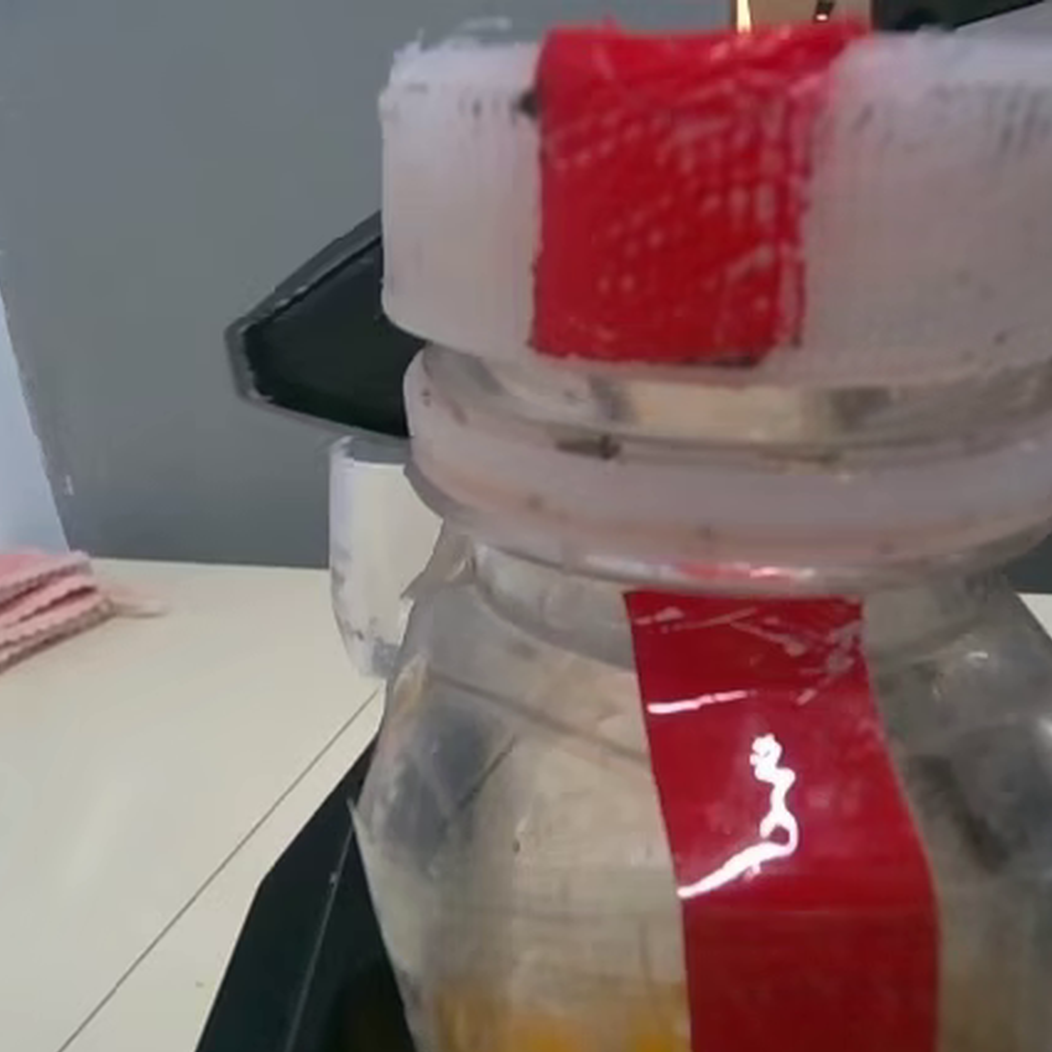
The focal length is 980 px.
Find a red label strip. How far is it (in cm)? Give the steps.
Pixel: (676, 137)
Edges: (543, 194), (805, 194)
Size in pixels = 805 - 543 = 262 px
True size ~ 1.6 cm
Depth = focal length * true size / size in pixels = 980 * 1.6 / 262 = 6.0 cm
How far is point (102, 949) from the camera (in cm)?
33.6
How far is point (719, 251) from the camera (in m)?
0.058
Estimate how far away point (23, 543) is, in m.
0.741
